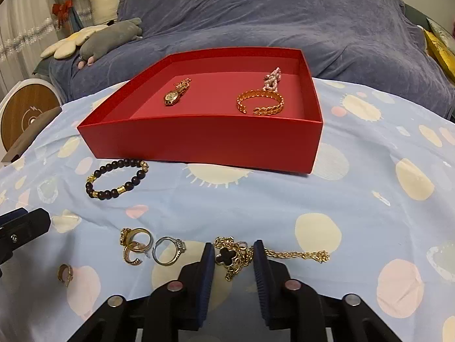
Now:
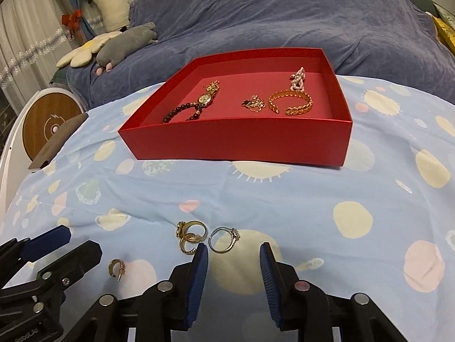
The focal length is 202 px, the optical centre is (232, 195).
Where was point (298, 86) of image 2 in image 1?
[271, 87]
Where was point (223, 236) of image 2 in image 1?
[168, 247]
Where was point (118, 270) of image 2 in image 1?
[67, 275]
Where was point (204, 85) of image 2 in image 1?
[175, 83]
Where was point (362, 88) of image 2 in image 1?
[342, 92]
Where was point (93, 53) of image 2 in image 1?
[77, 46]
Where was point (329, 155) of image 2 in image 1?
[296, 161]
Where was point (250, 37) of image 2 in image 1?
[232, 38]
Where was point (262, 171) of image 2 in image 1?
[218, 176]
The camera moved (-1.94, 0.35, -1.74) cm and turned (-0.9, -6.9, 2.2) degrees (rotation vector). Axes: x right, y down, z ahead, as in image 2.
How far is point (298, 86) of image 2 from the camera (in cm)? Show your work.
In image 1: (271, 87)
Lens distortion: too large to triangulate
Depth ≈ 26.1 cm
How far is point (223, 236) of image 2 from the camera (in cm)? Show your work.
In image 1: (168, 247)
Lens distortion: too large to triangulate
Depth ≈ 15.2 cm
